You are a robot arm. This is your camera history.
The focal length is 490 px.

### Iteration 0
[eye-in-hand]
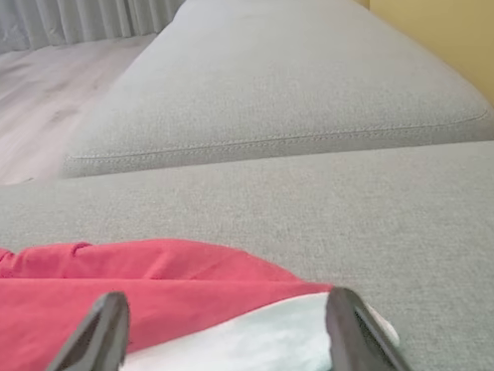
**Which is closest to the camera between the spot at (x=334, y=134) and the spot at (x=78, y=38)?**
the spot at (x=334, y=134)

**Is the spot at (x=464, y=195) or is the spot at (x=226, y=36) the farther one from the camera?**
the spot at (x=226, y=36)

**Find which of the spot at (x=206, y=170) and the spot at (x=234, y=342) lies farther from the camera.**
the spot at (x=206, y=170)


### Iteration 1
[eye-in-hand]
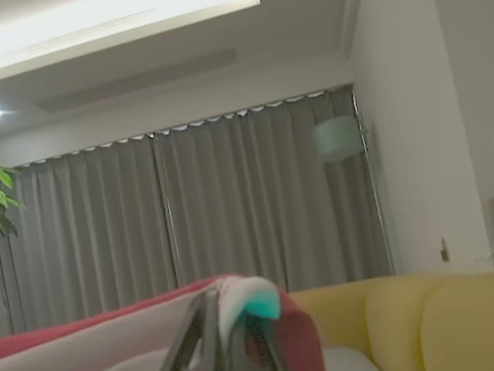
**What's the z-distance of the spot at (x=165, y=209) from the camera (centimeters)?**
~376.2 centimetres

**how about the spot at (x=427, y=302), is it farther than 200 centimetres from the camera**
no

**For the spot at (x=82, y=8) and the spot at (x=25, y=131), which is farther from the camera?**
the spot at (x=25, y=131)

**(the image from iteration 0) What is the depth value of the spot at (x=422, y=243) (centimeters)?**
~26.9 centimetres

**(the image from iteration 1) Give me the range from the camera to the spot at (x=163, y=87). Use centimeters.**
~390.5 centimetres

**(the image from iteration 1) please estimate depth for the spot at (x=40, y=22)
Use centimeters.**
~300.0 centimetres

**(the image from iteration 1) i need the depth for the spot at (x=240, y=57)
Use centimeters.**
~368.1 centimetres

